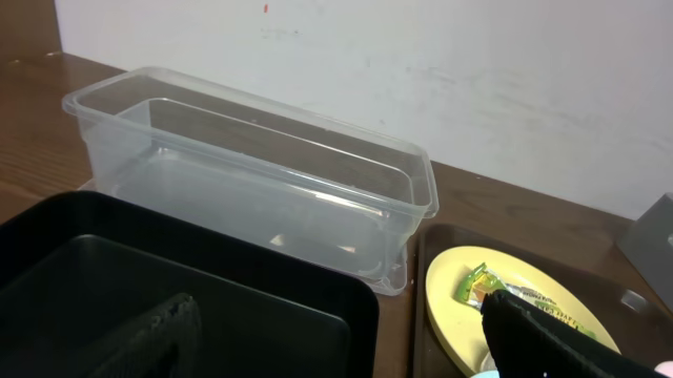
How much distance separates the camera from the spot at pixel (208, 297)? Round it.
Approximately 27 centimetres.
Which sits closer to the camera, the spot at pixel (527, 272) or the spot at pixel (585, 150), in this frame?
The spot at pixel (527, 272).
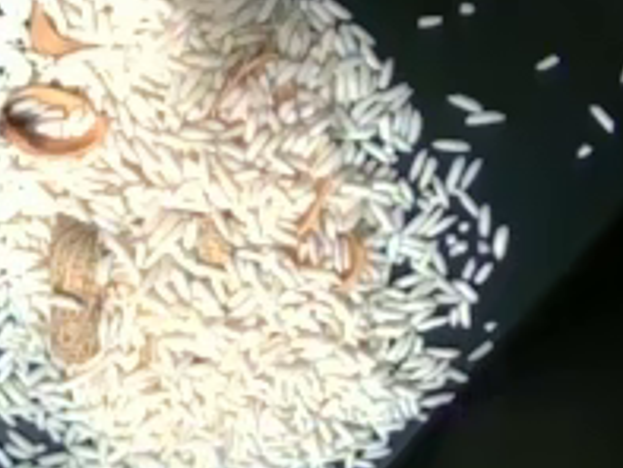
How much distance separates the camera from the spot at pixel (371, 273)? Round it.
Approximately 20 centimetres.
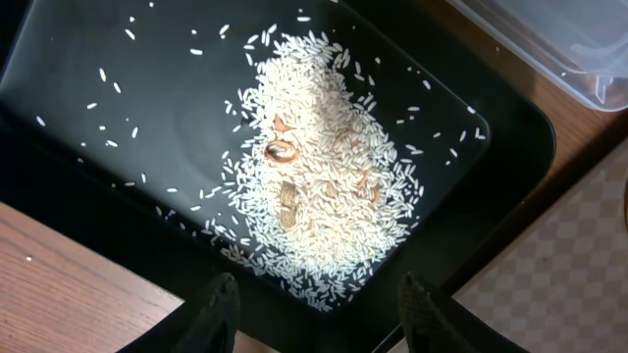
How much distance separates the camera from the spot at pixel (214, 169)? Round it.
Approximately 19 centimetres.
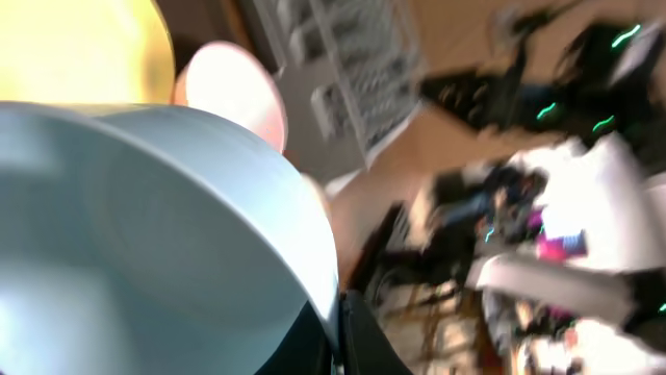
How much distance separates the camera from the spot at pixel (119, 71)? Round it.
Approximately 27 centimetres.
